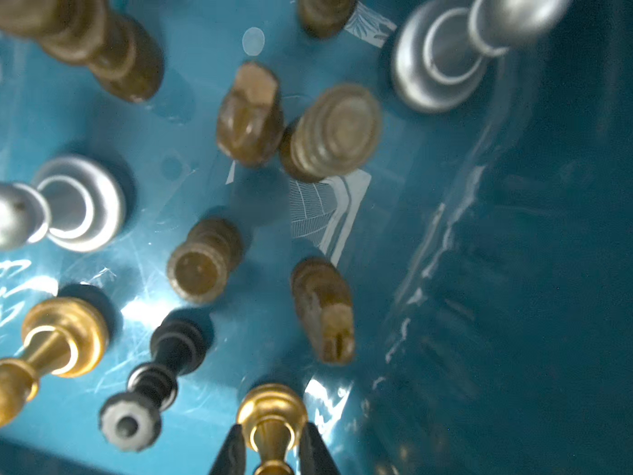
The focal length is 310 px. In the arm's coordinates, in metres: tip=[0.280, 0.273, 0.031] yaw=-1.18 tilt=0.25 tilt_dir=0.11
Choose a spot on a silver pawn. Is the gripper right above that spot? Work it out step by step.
Silver pawn: at (69, 208)
Spot straight below the gripper: (278, 442)
Error right in the image ≈ -0.055 m
Error up in the image ≈ 0.066 m
Image right, in the arm's axes = (cos(yaw), sin(yaw)) = (cos(-1.18), sin(-1.18)) = (0.381, -0.925)
Image up, in the arm's axes = (-sin(yaw), cos(yaw)) = (0.925, 0.381)
Move = error right × image right + error up × image up = -0.055 × (0.381, -0.925) + 0.066 × (0.925, 0.381) = (0.040, 0.076) m
New position = tip + move = (0.280, 0.273) + (0.040, 0.076) = (0.320, 0.349) m
Distance to move = √(0.040² + 0.076²) = 0.086 m
Lined up (within 0.02 m)? 0.086 ≥ 0.02, so no
